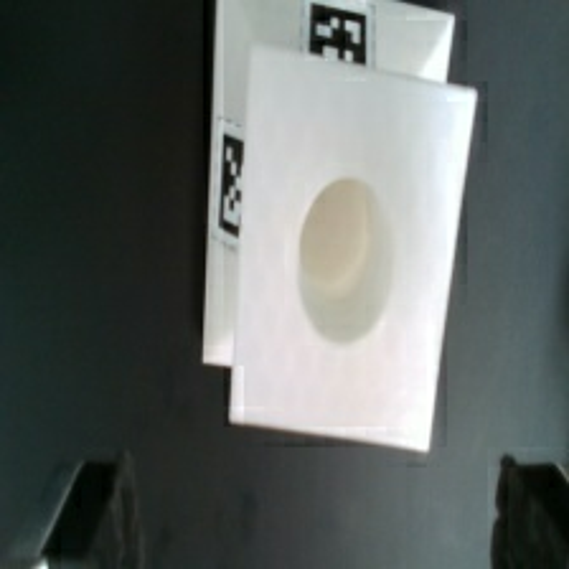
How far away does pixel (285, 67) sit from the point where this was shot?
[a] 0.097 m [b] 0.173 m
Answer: a
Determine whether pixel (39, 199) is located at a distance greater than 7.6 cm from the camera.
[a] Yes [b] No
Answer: a
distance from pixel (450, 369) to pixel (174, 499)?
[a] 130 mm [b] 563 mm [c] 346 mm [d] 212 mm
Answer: a
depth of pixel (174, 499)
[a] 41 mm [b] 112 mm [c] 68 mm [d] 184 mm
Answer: d
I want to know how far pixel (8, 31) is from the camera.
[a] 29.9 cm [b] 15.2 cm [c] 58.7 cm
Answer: b
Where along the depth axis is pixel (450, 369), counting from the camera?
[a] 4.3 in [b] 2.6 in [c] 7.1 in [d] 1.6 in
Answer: c
